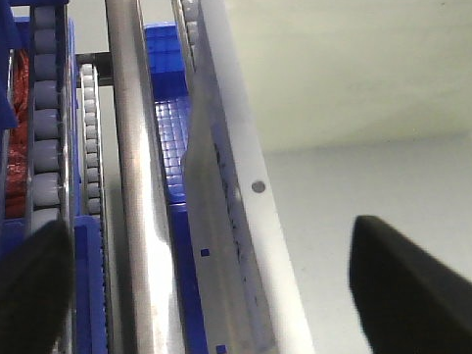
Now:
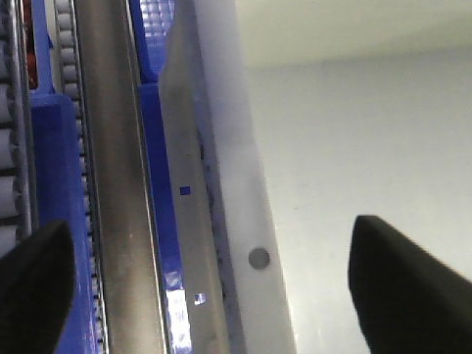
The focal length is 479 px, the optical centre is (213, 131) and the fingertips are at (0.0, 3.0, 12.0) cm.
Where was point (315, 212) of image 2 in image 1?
[320, 272]
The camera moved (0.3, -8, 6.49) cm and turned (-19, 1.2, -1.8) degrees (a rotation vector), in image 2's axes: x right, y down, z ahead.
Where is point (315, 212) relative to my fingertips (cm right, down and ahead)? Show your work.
Same point in image 1: (320, 272)
Lens distortion: small
Without the rotation = (320, 272) rotated by (19, -1.2, 1.8) degrees = (303, 112)
Disparity in y = 112 − 212 = -100 px
Pixels from centre = 112 − 131 = -19 px
Depth = (focal length × move down − pixels from centre × move ahead) / disparity = (479 × (-8) − (-19) × 6.49) / (-100) = (-3832 − (-123.31)) / (-100) = -3708.69 / (-100) = 37.1 cm
Right of the camera = (x − centre x) × depth / focal length = (315 − 213) × 37.1 / 479 = 7.9 cm
Down from the camera = (y − centre y) × depth / focal length = (212 − 131) × 37.1 / 479 = 6.3 cm
Offset = (right, down, depth) − fingertips = (7.9, 6.3, 37.1) − (0.0, 3.0, 12.0) = (7.9, 3.3, 25.1) cm
Between the fingers? no
